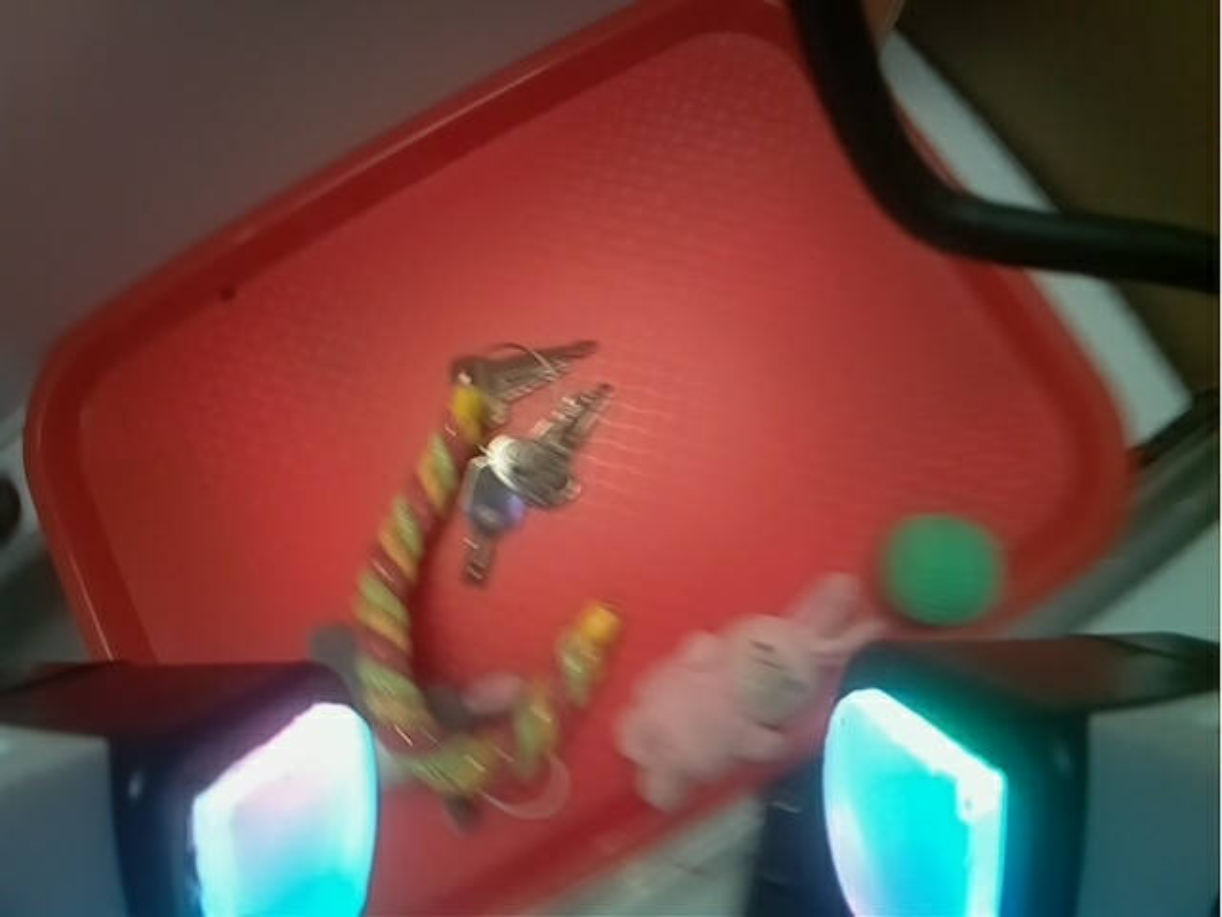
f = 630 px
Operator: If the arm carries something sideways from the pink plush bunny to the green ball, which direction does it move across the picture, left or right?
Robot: Right.
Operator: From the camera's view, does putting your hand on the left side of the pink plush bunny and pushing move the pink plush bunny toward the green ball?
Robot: Yes.
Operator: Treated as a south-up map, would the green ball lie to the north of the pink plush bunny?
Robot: No.
